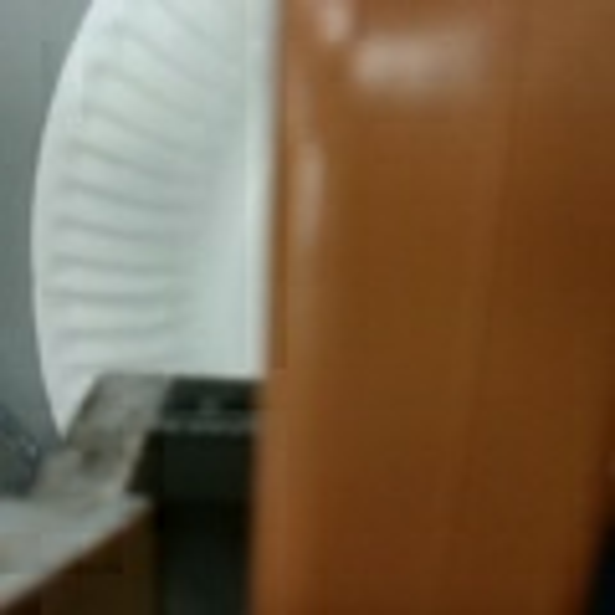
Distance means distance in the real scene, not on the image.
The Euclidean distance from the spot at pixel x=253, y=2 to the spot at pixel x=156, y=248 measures 5.9 cm.
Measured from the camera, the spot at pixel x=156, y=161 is 17.3 cm away.
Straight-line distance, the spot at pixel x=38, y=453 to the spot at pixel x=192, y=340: 6.8 cm.
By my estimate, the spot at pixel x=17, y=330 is 21.6 cm from the camera.
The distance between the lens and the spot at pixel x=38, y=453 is 22.4 cm.
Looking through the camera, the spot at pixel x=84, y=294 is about 18.4 cm away.
